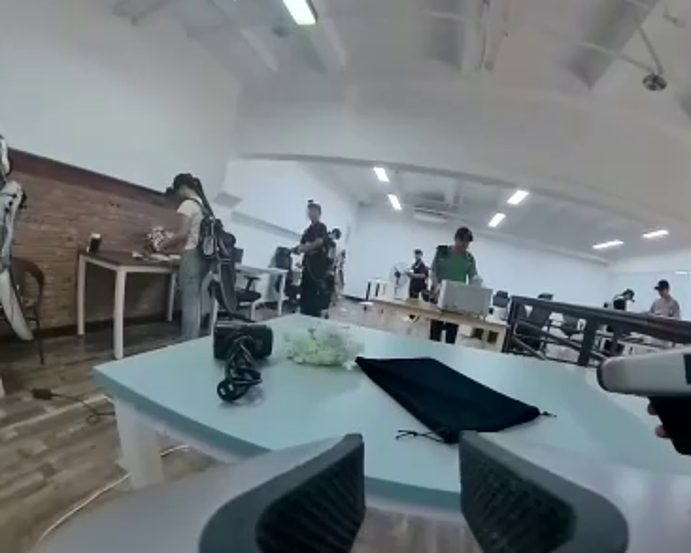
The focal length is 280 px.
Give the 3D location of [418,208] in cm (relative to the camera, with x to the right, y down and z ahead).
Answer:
(143.6, -140.3, 558.9)

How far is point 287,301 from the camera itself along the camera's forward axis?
212.99 inches

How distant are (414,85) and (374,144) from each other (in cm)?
81.8

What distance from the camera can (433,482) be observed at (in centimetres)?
25.9

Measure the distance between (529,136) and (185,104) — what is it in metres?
3.60

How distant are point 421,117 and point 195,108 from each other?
8.066 ft

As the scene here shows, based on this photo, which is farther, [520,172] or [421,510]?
[520,172]

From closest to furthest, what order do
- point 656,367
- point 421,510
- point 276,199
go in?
point 656,367 < point 421,510 < point 276,199

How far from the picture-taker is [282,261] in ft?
17.23

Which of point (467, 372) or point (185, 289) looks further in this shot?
point (185, 289)

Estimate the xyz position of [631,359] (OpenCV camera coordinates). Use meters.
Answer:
(0.182, 0.052, 0.122)

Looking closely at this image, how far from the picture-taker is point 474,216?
526.0cm

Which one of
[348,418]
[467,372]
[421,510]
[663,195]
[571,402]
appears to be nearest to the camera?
[421,510]

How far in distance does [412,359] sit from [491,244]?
5.23m

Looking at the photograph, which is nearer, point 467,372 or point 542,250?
point 467,372

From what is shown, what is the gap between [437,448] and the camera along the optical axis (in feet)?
1.07

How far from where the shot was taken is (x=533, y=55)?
2176mm

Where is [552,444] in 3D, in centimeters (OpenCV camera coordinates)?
(31.4, 26.6, 32.5)

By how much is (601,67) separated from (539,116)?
89.0cm

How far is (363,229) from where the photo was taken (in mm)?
6008

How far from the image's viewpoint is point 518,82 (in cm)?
240.9

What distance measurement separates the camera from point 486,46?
214.4 cm

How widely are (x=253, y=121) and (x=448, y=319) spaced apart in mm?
3269
